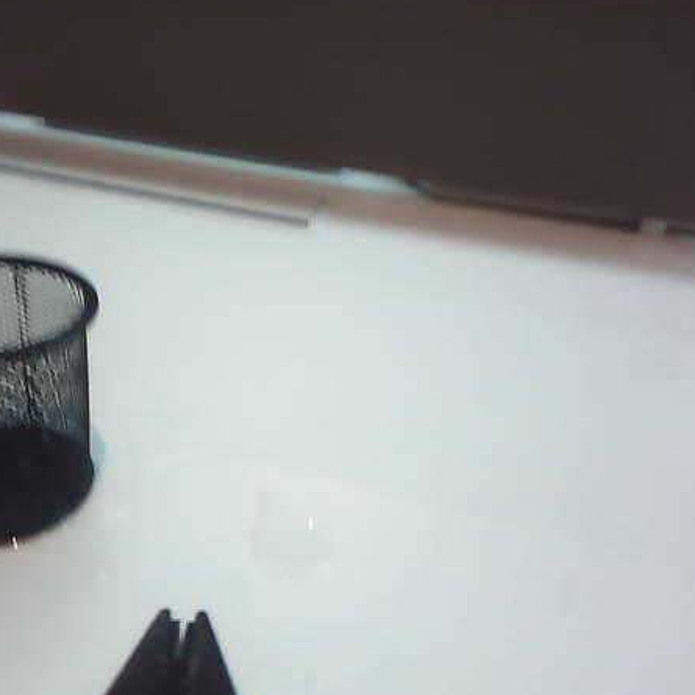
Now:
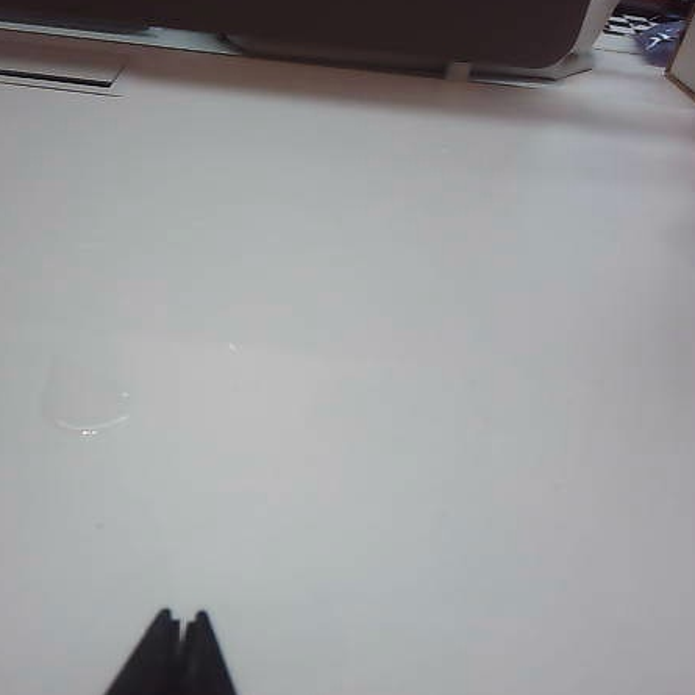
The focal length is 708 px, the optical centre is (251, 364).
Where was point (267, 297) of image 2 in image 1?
[460, 454]
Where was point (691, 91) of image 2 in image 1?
out of view
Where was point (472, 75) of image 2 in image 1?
[667, 232]
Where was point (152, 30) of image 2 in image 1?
[344, 171]
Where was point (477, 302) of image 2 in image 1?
[682, 485]
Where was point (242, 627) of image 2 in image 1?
out of view
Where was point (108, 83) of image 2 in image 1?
[306, 221]
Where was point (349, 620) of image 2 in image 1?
out of view
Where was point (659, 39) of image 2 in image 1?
out of view
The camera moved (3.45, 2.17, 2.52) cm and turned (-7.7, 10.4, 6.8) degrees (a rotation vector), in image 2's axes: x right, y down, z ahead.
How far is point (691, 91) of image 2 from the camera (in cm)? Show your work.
In image 1: out of view, so can't triangulate
Depth by eye ≈ 78.1 cm
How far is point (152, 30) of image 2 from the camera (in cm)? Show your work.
In image 1: (344, 171)
Lens distortion: small
Corrected for the turn = (344, 171) rotated by (7.7, -10.4, -6.8) degrees = (186, 63)
Parallax in x = 186 − 152 = 34 px
Pixels from centre = 186 − 251 = -65 px
Depth = (focal length × move right − pixels from centre × move ahead) ÷ parallax = (708 × 3.45 − (-65) × 2.52) ÷ 34 = (2442.6 − (-163.8)) ÷ 34 = 2606.4 ÷ 34 = 76.7 cm
